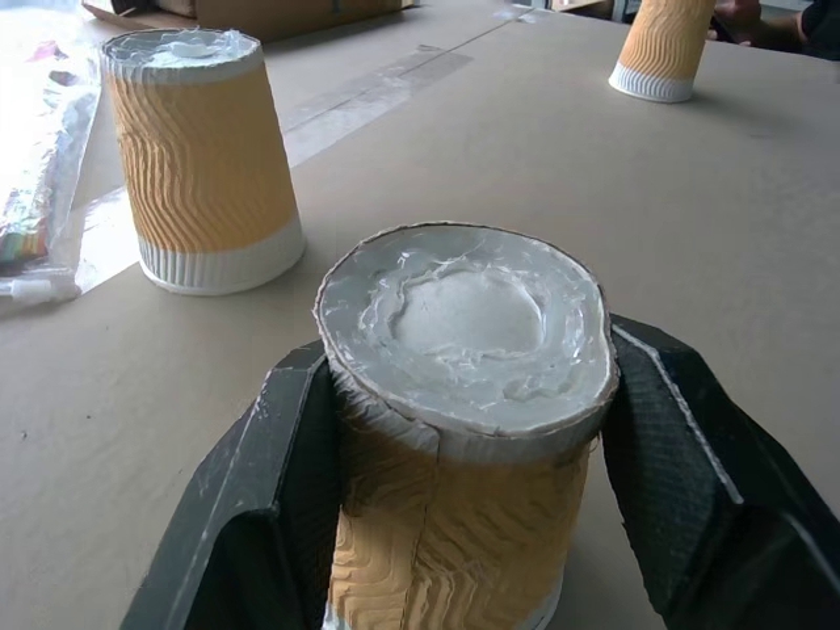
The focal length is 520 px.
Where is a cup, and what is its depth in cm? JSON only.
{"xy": [460, 432], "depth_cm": 7.0}
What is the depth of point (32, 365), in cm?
16.5
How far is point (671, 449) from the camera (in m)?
0.069
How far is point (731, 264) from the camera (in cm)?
24.1
